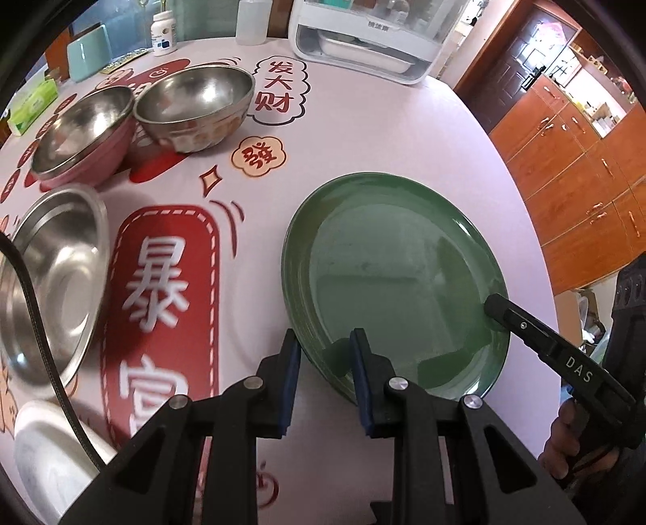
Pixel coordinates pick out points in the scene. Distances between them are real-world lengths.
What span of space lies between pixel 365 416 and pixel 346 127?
0.278 meters

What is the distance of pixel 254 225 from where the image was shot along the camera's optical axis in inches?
7.11

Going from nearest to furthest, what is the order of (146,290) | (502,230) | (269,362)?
(269,362) < (146,290) < (502,230)

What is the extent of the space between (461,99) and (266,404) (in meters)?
3.458

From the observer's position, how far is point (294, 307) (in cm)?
12.5

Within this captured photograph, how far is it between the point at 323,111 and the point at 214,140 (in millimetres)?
144

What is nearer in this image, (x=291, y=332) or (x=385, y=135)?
(x=291, y=332)

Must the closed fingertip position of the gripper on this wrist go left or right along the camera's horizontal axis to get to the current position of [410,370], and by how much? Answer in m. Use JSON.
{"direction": "right", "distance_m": 0.054}

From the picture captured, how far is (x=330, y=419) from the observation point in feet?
0.478

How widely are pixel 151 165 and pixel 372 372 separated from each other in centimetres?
24.4

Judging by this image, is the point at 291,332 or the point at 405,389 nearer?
the point at 405,389

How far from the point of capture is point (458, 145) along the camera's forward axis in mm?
301

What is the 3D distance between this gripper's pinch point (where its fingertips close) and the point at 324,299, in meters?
0.023

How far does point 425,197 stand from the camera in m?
0.188

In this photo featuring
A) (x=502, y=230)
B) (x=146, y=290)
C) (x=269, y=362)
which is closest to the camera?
(x=269, y=362)

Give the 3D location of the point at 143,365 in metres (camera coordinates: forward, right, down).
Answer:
(0.128, -0.120, 0.062)

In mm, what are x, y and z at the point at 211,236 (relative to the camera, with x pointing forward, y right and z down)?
(170, -81, -28)

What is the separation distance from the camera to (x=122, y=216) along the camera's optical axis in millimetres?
156

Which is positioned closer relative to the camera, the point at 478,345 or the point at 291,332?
the point at 291,332

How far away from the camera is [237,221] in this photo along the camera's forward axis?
0.586ft

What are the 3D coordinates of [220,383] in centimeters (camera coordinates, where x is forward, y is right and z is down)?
(13.8, -6.4, 7.0)

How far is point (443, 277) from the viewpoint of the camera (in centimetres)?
17.1

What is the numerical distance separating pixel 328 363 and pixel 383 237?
3.80 inches

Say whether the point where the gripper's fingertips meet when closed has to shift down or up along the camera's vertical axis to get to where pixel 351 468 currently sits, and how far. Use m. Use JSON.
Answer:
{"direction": "down", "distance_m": 0.103}

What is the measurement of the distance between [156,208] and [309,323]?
0.156 meters

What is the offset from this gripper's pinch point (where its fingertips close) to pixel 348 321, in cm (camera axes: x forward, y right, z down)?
(0.9, 1.6, -0.8)

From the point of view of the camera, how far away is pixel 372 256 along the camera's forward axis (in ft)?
0.535
